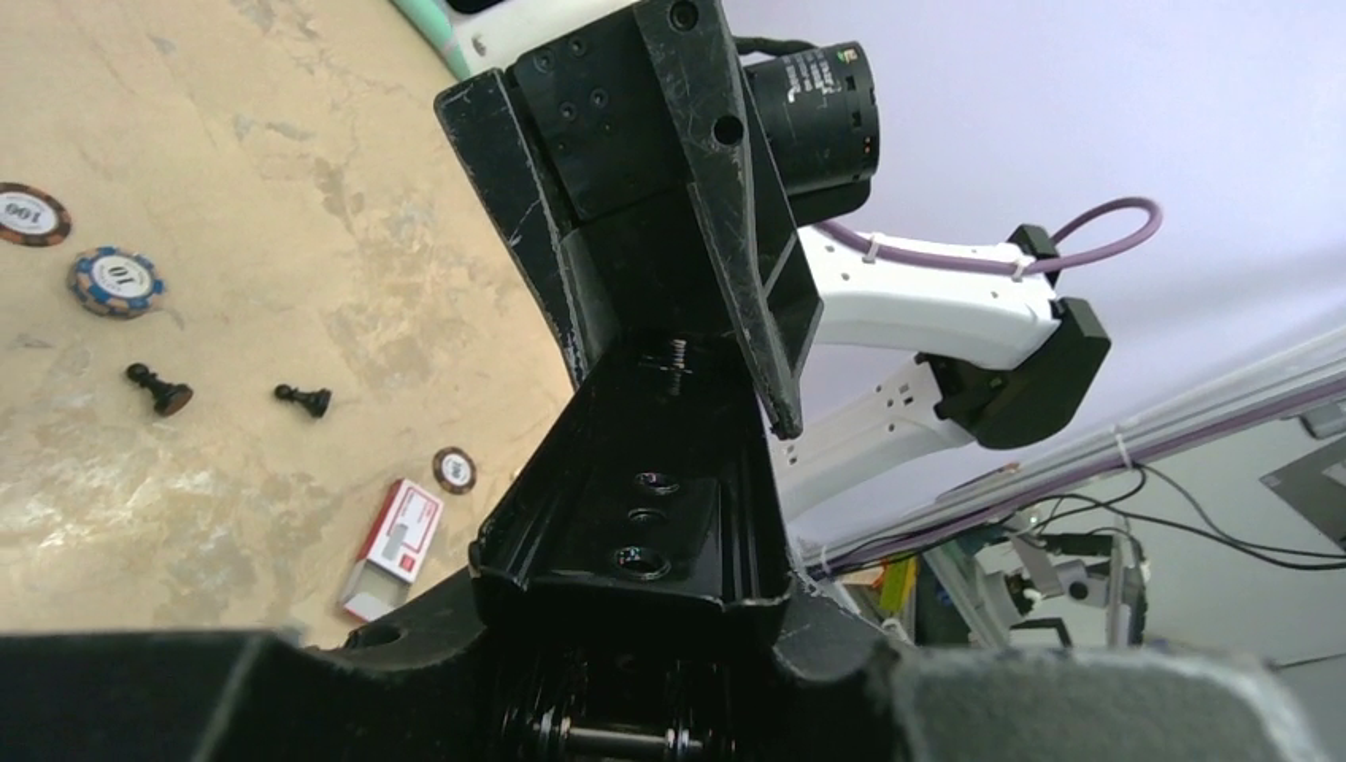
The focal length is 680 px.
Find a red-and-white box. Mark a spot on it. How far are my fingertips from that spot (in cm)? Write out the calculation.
Where the fingertips would meet: at (646, 499), depth ≈ 14.8 cm
Red-and-white box: at (389, 559), depth ≈ 45.1 cm
Ahead = object depth - fingertip depth = 45.1 - 14.8 = 30.3 cm
Right of the fingertips ≈ -18.8 cm
Down from the fingertips ≈ 9.0 cm
Total distance = sqrt(ahead^2 + right^2 + down^2) = sqrt(30.3^2 + (-18.8)^2 + 9.0^2) = 36.8 cm
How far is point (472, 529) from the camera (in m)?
0.534
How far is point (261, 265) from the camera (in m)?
0.485
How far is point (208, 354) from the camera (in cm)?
42.9
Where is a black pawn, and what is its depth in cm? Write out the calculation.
Location: (170, 392)
Opposite edges: (129, 378), (185, 405)
Size in pixels = sqrt((185 - 129)^2 + (405 - 378)^2) = 62 px
Actual size ≈ 3.3 cm
Distance = focal length * actual size / size in pixels = 680 * 3.3 / 62 = 36.2 cm
